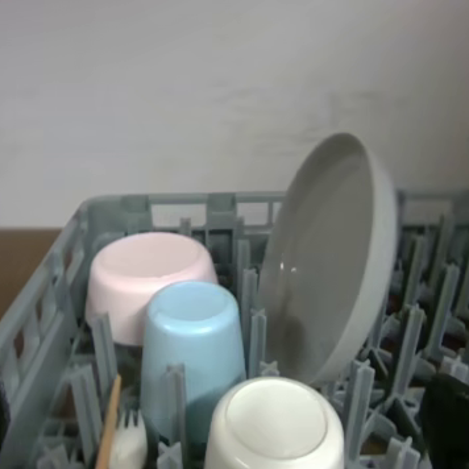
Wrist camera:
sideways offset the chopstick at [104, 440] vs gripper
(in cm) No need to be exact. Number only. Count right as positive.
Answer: -6
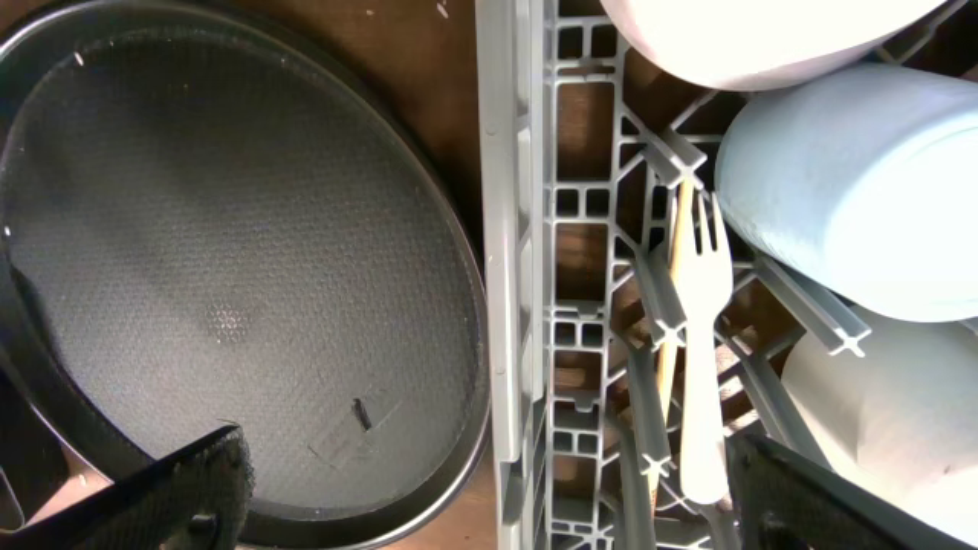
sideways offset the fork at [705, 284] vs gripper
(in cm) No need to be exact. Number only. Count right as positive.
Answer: +9
